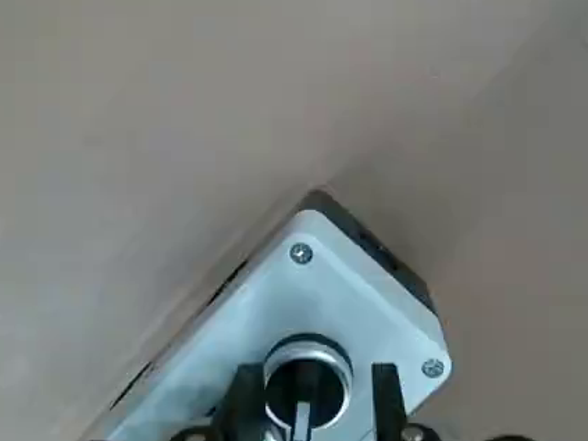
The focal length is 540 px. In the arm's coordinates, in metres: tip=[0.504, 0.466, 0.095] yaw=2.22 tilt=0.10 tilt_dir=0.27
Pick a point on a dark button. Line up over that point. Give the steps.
Dark button: at (305, 376)
Going straight down, the gripper lands at: (323, 373)
Gap right in the image ≈ -0.005 m
Gap up in the image ≈ 0.000 m
Image right, in the arm's axes = (cos(yaw), sin(yaw)) = (cos(2.22), sin(2.22)) = (-0.605, 0.797)
Image up, in the arm's axes = (-sin(yaw), cos(yaw)) = (-0.797, -0.605)
Move = gap right * image right + gap up * image up = -0.005 * (-0.605, 0.797) + 0.000 * (-0.797, -0.605) = (0.003, -0.004) m
Target = tip + move = (0.504, 0.466) + (0.003, -0.004) = (0.507, 0.462) m
Distance to move = sqrt(0.003^2 + (-0.004)^2) = 0.005 m
Already lined up (within 0.02 m)? 0.005 < 0.02, so yes
